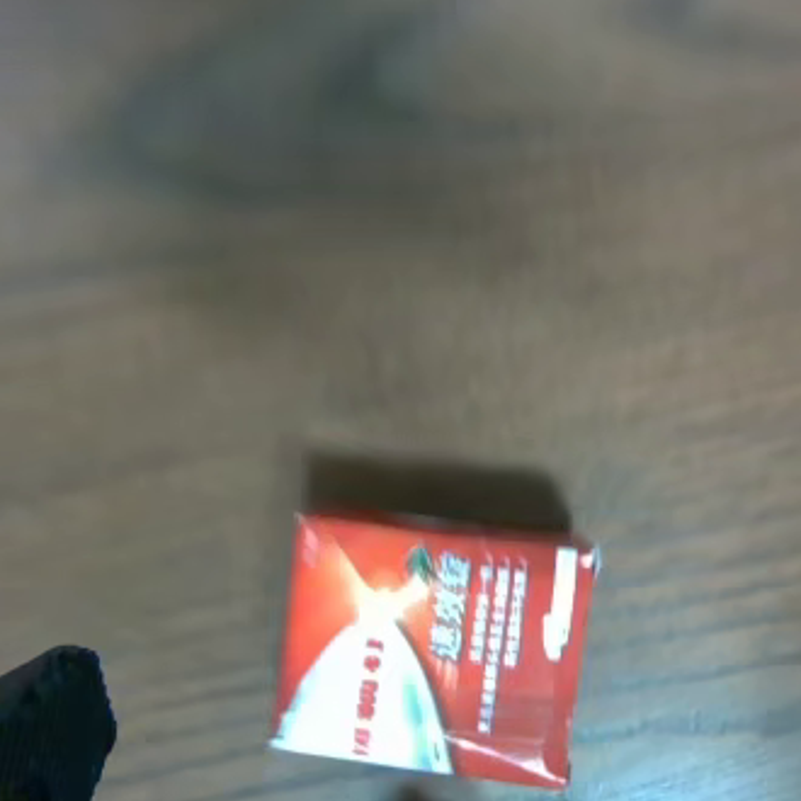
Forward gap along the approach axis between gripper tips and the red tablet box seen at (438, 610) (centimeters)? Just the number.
10.3
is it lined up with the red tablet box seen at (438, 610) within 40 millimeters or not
No.
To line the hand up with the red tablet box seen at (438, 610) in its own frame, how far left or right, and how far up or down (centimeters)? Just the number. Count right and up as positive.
[-0.6, -7.7]
